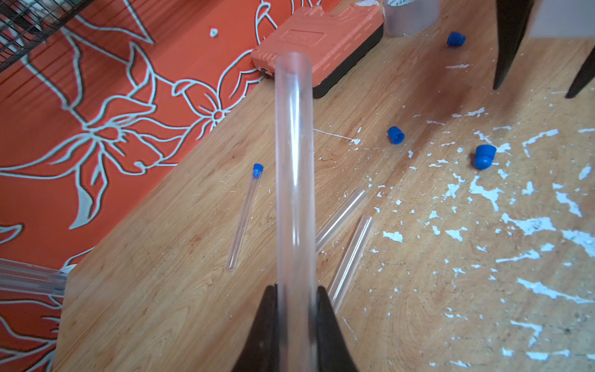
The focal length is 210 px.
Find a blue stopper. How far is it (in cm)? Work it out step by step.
Position in the image: (486, 150)
Edges: (481, 169), (487, 144)
Span in the image = sqrt((487 - 481)^2 + (169 - 144)^2) = 26 px
Real span: about 2.5 cm
Depth = focal length * real span / span in the image = 210 * 2.5 / 26 = 20.2 cm
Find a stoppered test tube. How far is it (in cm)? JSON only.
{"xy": [257, 171], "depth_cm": 35.1}
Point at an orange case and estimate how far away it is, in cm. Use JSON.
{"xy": [317, 34], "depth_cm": 42.1}
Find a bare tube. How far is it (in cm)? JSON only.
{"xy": [354, 253], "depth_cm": 22.6}
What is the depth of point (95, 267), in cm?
42.9
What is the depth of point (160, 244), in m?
0.379
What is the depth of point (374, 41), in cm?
40.3
